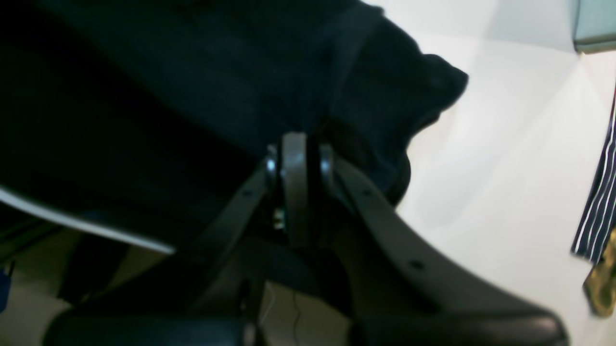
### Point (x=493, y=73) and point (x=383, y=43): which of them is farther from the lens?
point (x=493, y=73)

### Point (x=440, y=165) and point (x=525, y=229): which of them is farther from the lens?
point (x=525, y=229)

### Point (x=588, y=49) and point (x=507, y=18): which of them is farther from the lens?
point (x=588, y=49)

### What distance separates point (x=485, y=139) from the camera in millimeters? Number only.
266

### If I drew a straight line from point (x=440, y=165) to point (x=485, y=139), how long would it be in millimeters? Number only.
64

